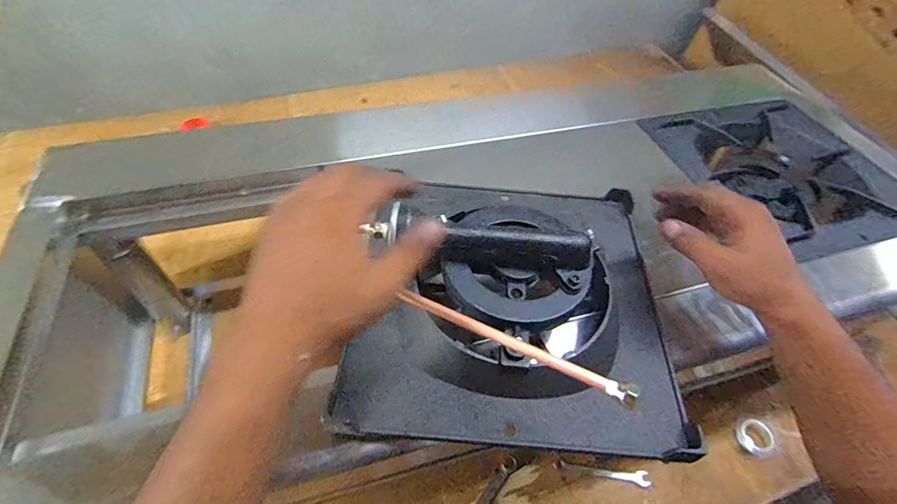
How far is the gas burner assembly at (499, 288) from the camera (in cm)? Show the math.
Opposite edges: (325, 426), (698, 426)
Actual size ~ 34.7 cm
Size in pixels = 698 - 325 = 373 px
Focal length ~ 440 px
Depth = focal length * actual size / size in pixels = 440 * 34.7 / 373 = 40.9 cm
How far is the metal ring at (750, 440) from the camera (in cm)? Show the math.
Opposite edges: (734, 436), (775, 436)
Actual size ~ 6.4 cm
Size in pixels = 775 - 734 = 41 px
Depth = focal length * actual size / size in pixels = 440 * 6.4 / 41 = 68.7 cm
